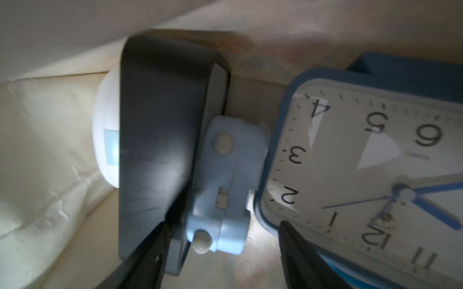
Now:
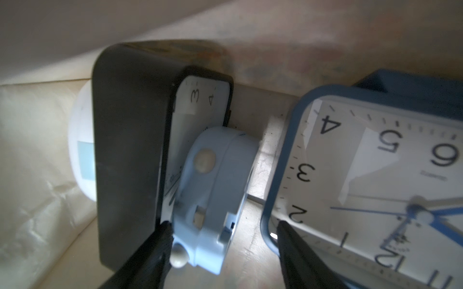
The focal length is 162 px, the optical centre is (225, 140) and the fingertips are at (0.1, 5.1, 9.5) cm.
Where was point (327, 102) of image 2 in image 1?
[317, 87]
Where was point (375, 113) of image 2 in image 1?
[362, 96]
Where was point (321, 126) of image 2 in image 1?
[312, 110]
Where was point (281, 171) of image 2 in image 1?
[272, 154]
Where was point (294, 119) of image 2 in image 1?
[285, 103]
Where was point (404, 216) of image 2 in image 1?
[389, 195]
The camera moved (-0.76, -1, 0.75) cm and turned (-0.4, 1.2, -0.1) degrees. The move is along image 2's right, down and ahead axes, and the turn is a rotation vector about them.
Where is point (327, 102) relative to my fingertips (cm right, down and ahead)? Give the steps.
Match in image 1: (317, 87)
Lens distortion: small
With the camera's turn undone = (317, 87) rotated by (0.4, -1.2, 0.1) degrees = (313, 87)
Shift in y = 87 - 102 = -15 px
Pixels from centre = 87 - 140 = -53 px
Depth = (focal length · move down - pixels from centre · move ahead) / shift = (162 · (-1) - (-53) · 0.75) / (-15) = (-162 - (-39.75)) / (-15) = -122.25 / (-15) = 8.2 cm
Right of the camera = (x - centre x) · depth / focal length = (327 - 225) · 8.2 / 162 = 5.2 cm
Down from the camera = (y - centre y) · depth / focal length = (102 - 140) · 8.2 / 162 = -1.9 cm
From the fingertips = (right, down, depth) - fingertips = (5.2, -1.9, 8.2) - (0.1, 5.1, 9.5) = (5.1, -7.0, -1.3) cm
Is that point where the fingertips would close? no
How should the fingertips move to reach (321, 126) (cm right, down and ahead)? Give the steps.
Match in image 1: (312, 110)
Lens distortion: small
With the camera's turn undone = (312, 110) rotated by (0.4, -1.2, 0.1) degrees = (308, 109)
Shift in y = 109 - 126 = -17 px
Pixels from centre = 109 - 140 = -31 px
Depth = (focal length · move down - pixels from centre · move ahead) / shift = (162 · (-1) - (-31) · 0.75) / (-17) = (-162 - (-23.25)) / (-17) = -138.75 / (-17) = 8.2 cm
Right of the camera = (x - centre x) · depth / focal length = (321 - 225) · 8.2 / 162 = 4.9 cm
Down from the camera = (y - centre y) · depth / focal length = (126 - 140) · 8.2 / 162 = -0.7 cm
From the fingertips = (right, down, depth) - fingertips = (4.9, -0.7, 8.2) - (0.1, 5.1, 9.5) = (4.8, -5.8, -1.3) cm
Is that point where the fingertips would close? no
